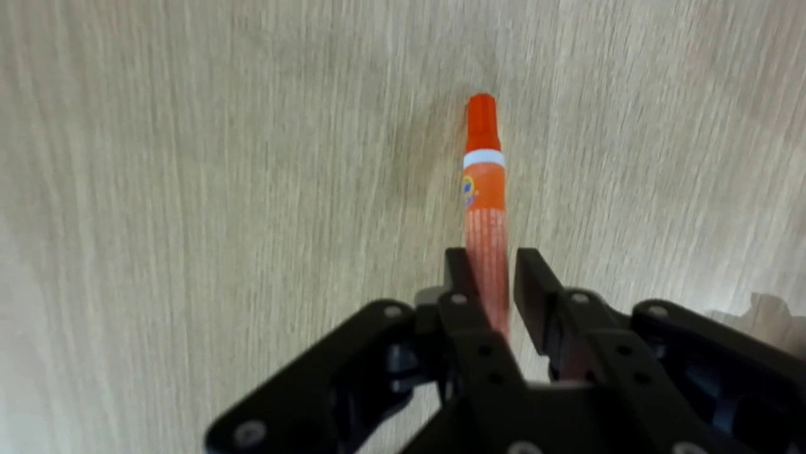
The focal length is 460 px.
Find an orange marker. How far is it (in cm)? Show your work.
Position in the image: (482, 181)
Endpoints: (465, 216), (505, 214)
Span in pixels = √((505 − 465)² + (216 − 214)²) = 40 px
Actual span ≈ 1.4 cm
Distance from the camera = focal length × actual span ÷ span in pixels = 460 × 1.4 ÷ 40 = 16.1 cm
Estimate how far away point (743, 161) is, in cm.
19.8
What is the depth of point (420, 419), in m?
0.23
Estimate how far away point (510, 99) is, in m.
0.19
